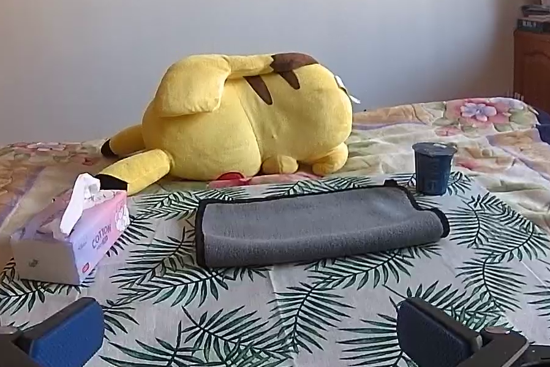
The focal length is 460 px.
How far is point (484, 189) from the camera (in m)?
0.63
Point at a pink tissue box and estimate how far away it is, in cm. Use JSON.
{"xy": [50, 259], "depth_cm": 44.4}
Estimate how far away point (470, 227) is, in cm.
52.2
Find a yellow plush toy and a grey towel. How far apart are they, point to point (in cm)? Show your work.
Yellow plush toy: pixel (271, 113), depth ≈ 77.6 cm
Grey towel: pixel (318, 226), depth ≈ 52.7 cm
Gap across the image ≈ 18.3 cm
Depth gap = 77.6 − 52.7 = 24.9 cm
Total distance = √(gap across the image² + depth gap²) = √(18.3² + 24.9²) = 30.9 cm
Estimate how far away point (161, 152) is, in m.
0.74
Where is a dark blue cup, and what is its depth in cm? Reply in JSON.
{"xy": [434, 157], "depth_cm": 60.4}
